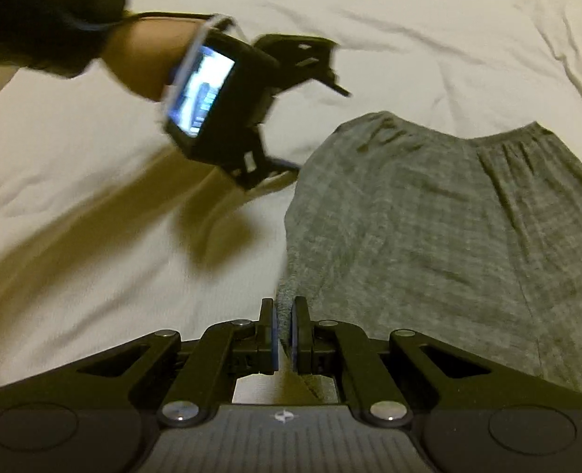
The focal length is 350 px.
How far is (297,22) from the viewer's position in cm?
49.0

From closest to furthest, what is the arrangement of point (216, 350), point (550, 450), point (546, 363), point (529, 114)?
point (550, 450), point (216, 350), point (546, 363), point (529, 114)

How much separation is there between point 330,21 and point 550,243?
0.46 meters

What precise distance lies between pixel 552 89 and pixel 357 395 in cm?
61.5

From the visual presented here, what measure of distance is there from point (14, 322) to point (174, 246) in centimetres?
20.7

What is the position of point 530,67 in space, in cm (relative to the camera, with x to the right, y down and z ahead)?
(41.6, -29.1, 44.2)

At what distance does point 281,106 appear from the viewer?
15.63 inches

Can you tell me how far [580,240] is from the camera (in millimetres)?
283

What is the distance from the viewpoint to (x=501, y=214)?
31.2 cm

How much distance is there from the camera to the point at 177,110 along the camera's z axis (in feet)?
0.77

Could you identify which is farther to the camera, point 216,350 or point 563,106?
point 563,106

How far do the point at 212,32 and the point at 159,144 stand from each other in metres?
0.20

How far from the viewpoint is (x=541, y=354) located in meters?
0.24

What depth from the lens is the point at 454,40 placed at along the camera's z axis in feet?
1.53

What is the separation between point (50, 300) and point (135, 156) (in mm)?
189

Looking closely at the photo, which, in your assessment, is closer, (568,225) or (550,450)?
(550,450)

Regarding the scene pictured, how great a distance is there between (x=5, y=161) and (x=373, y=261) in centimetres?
53.9

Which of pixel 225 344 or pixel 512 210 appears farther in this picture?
pixel 512 210

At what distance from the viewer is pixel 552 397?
0.05 m

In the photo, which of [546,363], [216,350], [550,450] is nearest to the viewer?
[550,450]

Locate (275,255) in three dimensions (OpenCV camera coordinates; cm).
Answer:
(-1.4, 1.6, 30.4)

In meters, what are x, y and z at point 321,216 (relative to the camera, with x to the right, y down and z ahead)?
(0.027, -0.018, 0.311)

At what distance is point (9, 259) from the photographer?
1.029 feet
